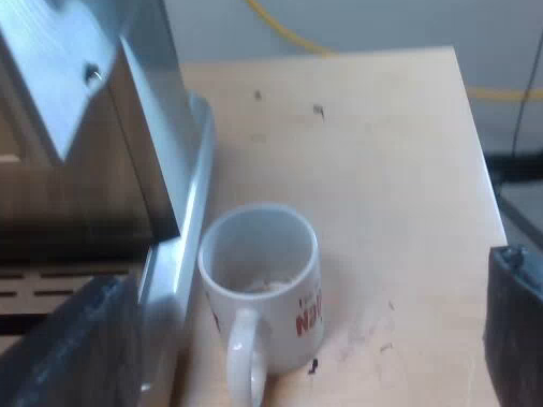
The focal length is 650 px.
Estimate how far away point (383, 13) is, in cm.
128.6
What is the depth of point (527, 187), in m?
1.66
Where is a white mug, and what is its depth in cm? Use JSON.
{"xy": [260, 270], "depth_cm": 50.4}
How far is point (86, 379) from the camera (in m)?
0.09
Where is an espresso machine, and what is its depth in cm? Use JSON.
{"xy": [76, 159], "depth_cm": 46.2}
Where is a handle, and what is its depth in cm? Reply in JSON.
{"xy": [246, 364], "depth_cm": 40.4}
